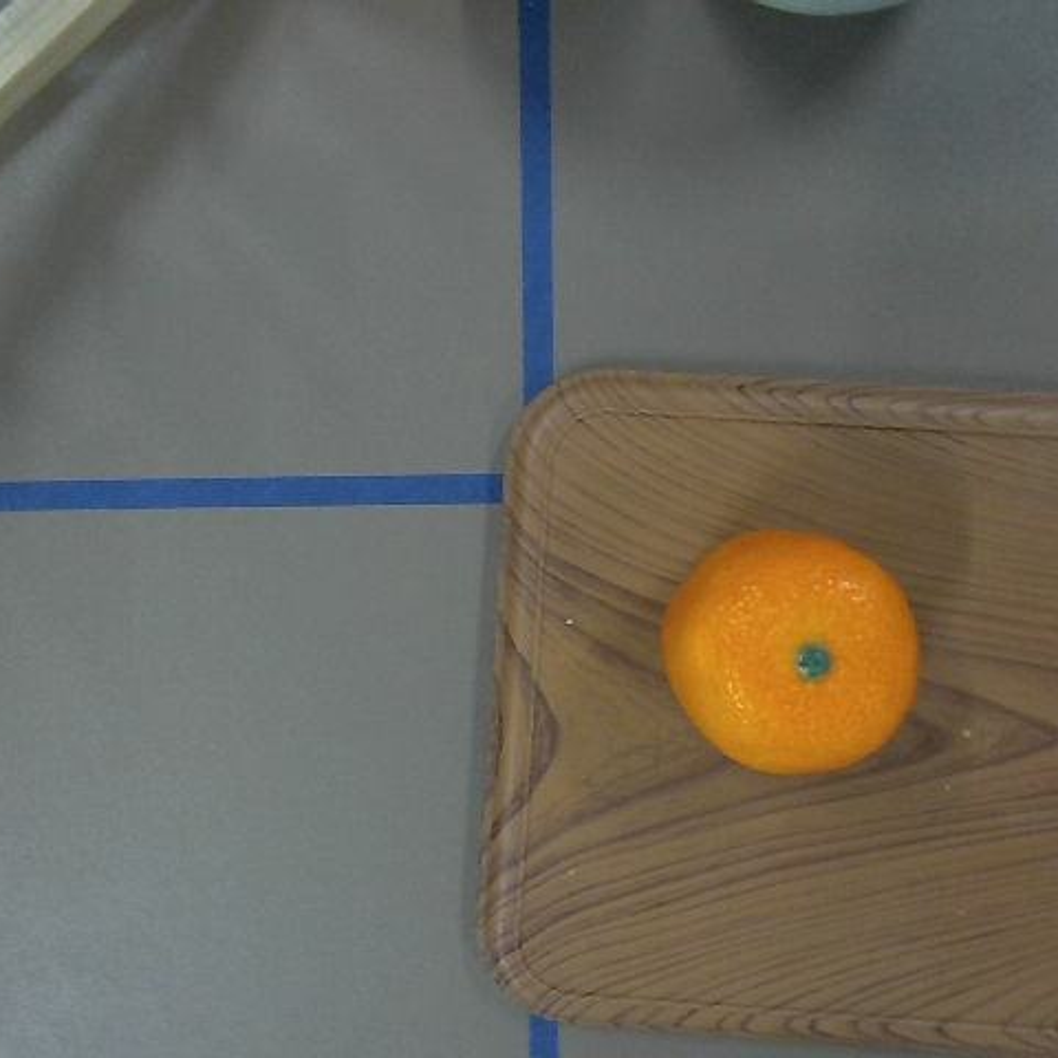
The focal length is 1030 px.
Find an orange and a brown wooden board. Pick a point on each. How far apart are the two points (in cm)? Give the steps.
Orange: pixel (792, 649), depth ≈ 28.2 cm
Brown wooden board: pixel (847, 862), depth ≈ 33.1 cm
Offset across the image ≈ 8.1 cm
Depth offset = 33.1 - 28.2 = 4.9 cm
Straight-line distance = sqrt(offset across the image^2 + depth offset^2) = sqrt(8.1^2 + 4.9^2) = 9.5 cm
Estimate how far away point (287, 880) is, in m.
0.344
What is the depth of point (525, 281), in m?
0.335
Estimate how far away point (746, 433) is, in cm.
32.3
